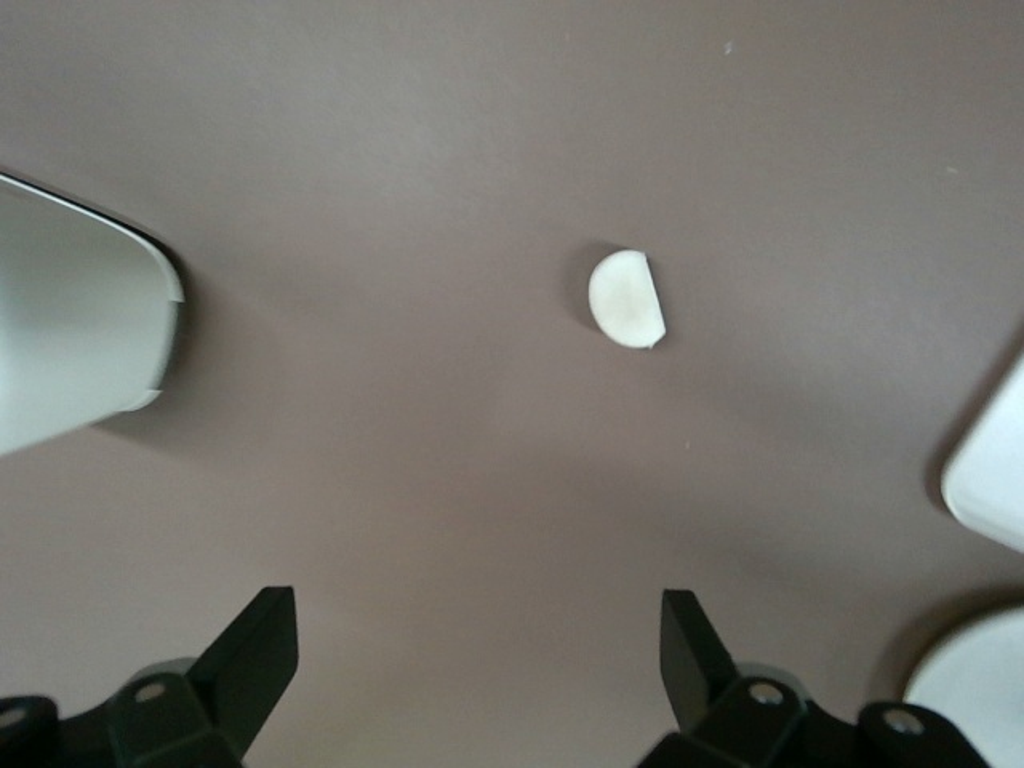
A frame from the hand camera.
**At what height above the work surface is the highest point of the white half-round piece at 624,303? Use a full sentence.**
Measured up from the work surface, the highest point of the white half-round piece at 624,303 is at 3.1 centimetres.

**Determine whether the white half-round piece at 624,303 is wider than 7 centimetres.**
no

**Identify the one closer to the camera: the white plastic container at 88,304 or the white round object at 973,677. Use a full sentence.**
Checking the white plastic container at 88,304 against the white round object at 973,677, the one with less depth is the white plastic container.

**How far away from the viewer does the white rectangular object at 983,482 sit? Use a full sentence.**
The estimated depth of the white rectangular object at 983,482 from the camera is 43.7 centimetres.

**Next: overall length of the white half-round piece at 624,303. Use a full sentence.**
The physical length of the white half-round piece at 624,303 comes to roughly 6.2 centimetres.

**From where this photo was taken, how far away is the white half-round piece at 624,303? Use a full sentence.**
The white half-round piece at 624,303 appears at a camera distance of 40.3 centimetres.

